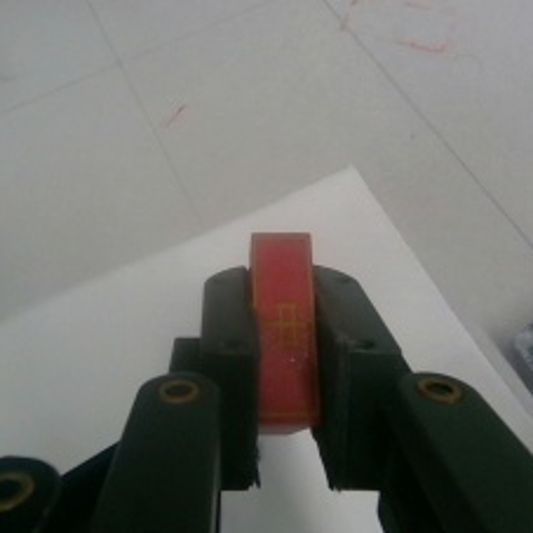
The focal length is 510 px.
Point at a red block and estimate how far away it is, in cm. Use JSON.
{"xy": [282, 250], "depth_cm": 9.6}
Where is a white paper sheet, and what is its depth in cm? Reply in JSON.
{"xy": [64, 360], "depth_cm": 16.4}
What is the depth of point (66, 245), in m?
0.18
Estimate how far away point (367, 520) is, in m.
0.14
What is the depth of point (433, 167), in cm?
17.8
